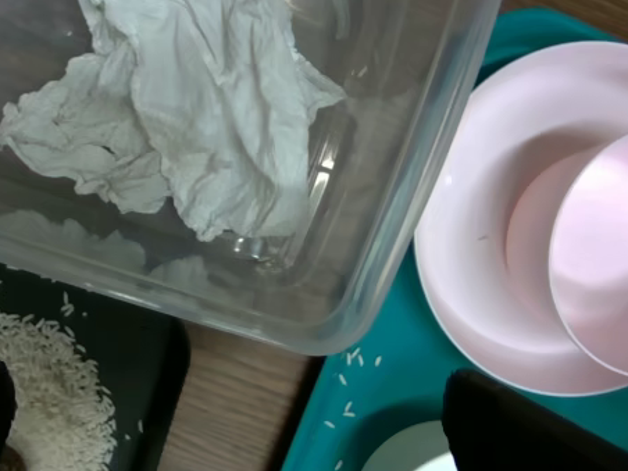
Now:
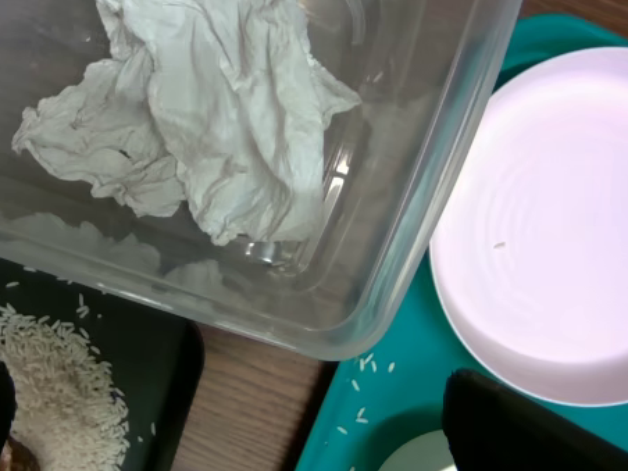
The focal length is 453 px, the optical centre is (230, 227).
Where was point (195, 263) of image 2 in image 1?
[180, 259]
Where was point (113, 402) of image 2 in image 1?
[99, 400]
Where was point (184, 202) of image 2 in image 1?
[169, 198]
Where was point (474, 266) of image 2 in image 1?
[458, 259]
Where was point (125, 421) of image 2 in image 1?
[112, 419]
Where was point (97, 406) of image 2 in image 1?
[84, 405]
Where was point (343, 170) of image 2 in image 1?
[329, 164]
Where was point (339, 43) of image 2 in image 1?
[324, 37]
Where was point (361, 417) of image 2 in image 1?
[349, 411]
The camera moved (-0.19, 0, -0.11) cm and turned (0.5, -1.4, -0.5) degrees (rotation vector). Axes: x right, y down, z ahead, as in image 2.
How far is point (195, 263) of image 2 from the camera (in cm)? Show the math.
Same point in image 1: (180, 259)
Lens distortion: small
Without the rotation = (180, 259) rotated by (-0.5, 1.4, 0.5) degrees = (191, 263)
Parallax in x = 191 - 195 = -4 px, too small to triangulate
Depth ≈ 24.2 cm
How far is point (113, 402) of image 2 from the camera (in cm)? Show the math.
Same point in image 1: (99, 400)
Lens distortion: small
Without the rotation = (99, 400) rotated by (-0.5, 1.4, 0.5) degrees = (109, 402)
Parallax in x = 109 - 113 = -4 px, too small to triangulate
Depth ≈ 24.9 cm
